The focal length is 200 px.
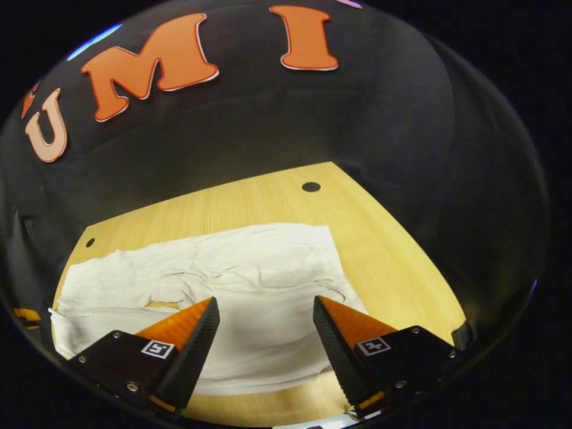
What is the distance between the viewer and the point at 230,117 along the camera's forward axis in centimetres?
40.1

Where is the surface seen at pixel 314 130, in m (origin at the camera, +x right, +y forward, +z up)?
(0.091, 0.508, 0.279)

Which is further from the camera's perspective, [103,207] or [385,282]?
[103,207]

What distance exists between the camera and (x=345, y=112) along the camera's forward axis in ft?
1.579

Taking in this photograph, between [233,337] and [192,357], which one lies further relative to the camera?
[233,337]

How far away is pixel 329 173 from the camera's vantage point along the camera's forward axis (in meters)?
0.603

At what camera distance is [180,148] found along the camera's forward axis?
0.416m

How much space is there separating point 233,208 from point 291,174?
0.787ft

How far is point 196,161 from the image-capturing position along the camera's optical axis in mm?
467

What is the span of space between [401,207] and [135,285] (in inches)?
33.85

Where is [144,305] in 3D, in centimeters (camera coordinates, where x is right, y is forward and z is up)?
(-25.7, 24.3, -19.4)

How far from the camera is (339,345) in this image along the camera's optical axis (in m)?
0.075

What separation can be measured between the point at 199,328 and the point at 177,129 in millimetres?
475

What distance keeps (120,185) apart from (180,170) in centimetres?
20.9

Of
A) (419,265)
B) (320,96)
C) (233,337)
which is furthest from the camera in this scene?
(320,96)

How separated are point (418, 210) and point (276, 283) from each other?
0.627 m

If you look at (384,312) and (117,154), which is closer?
(384,312)

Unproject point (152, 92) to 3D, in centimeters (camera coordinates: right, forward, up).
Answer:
(-28.8, 26.4, 32.4)

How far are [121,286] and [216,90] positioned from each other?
549 mm

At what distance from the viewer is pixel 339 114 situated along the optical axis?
0.485 m

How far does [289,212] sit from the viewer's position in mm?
452

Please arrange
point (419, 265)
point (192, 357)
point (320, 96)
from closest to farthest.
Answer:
point (192, 357), point (419, 265), point (320, 96)

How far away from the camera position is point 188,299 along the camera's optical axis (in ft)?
0.839
